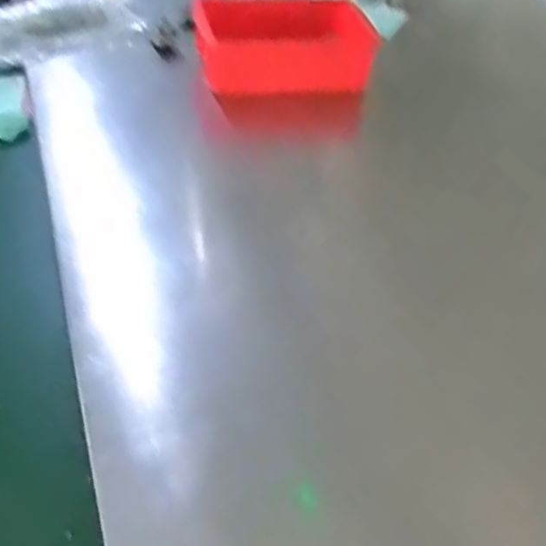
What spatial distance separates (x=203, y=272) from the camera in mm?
1059

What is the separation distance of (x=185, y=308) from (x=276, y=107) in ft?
1.298

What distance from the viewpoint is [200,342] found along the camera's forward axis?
3.636ft

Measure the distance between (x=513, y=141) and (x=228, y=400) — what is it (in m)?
0.616

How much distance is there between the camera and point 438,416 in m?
0.806

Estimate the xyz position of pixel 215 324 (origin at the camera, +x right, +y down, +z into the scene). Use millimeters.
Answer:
(-94, 84, 1087)

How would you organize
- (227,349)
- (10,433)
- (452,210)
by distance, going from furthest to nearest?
(227,349) > (452,210) > (10,433)

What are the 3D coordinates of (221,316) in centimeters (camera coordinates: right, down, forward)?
(-8.4, 7.1, 108.1)

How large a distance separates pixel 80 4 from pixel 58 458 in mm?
677

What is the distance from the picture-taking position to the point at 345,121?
858 millimetres

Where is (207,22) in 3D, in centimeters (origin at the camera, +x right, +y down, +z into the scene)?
(-7.8, -29.6, 79.6)

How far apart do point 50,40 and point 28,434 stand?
0.619m

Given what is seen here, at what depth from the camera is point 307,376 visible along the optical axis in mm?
929

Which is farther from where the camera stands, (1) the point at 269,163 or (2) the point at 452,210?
(1) the point at 269,163

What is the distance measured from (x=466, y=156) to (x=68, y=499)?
572 millimetres

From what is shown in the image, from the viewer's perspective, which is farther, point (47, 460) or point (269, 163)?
point (269, 163)

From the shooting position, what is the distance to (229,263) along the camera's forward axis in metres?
1.035

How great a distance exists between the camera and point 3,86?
0.815m

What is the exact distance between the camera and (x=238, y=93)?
815 mm

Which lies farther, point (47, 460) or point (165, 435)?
point (165, 435)

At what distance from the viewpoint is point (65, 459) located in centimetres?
42.0

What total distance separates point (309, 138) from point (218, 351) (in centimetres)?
40.0

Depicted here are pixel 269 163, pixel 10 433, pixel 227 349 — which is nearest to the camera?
pixel 10 433
